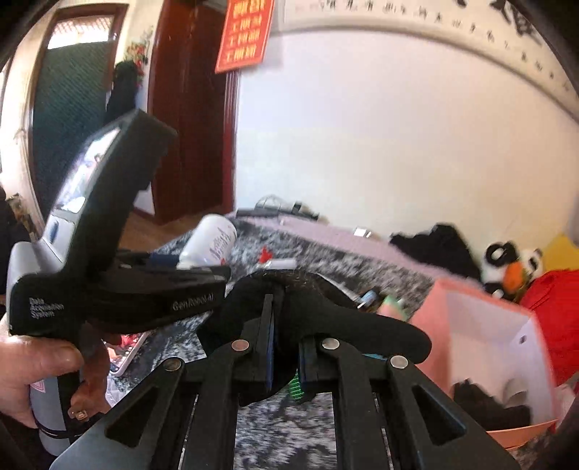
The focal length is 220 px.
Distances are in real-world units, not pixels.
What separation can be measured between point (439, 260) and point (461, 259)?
95 millimetres

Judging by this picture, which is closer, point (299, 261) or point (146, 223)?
point (299, 261)

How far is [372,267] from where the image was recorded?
60.4 cm

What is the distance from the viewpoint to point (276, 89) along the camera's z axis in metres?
0.79

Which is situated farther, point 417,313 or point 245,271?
point 245,271

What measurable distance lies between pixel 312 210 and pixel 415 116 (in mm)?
579

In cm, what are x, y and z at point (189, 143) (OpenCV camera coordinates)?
(-78.0, -83.6, 158.3)

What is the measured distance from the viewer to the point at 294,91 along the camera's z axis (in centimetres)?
76.2

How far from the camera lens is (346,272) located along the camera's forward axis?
57.6 cm

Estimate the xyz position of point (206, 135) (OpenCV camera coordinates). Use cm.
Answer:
(-66.6, -92.8, 165.2)

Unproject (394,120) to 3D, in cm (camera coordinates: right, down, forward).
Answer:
(39.6, -44.3, 63.0)

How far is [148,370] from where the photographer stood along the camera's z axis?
281mm

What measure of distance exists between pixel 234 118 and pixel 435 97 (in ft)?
2.94

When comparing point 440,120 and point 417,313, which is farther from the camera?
point 440,120

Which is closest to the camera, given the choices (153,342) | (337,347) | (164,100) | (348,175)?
(337,347)

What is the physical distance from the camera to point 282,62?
0.72m

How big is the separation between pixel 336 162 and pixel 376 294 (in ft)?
1.80

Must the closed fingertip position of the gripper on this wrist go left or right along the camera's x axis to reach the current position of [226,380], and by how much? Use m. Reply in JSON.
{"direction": "left", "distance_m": 0.019}

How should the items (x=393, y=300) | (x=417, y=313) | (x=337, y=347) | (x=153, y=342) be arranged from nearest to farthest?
(x=337, y=347) < (x=153, y=342) < (x=417, y=313) < (x=393, y=300)

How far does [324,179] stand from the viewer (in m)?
0.86

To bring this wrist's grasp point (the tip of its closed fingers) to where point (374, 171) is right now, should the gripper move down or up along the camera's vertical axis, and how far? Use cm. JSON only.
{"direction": "up", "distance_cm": 31.0}

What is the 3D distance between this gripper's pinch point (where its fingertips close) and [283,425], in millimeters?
250

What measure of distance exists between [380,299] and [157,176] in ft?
5.81

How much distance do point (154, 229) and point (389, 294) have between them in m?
1.86

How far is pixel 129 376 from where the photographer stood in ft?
0.85

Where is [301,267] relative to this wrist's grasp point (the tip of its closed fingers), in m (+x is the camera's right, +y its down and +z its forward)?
(0.045, 0.025, 0.453)

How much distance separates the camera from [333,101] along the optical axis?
0.71m
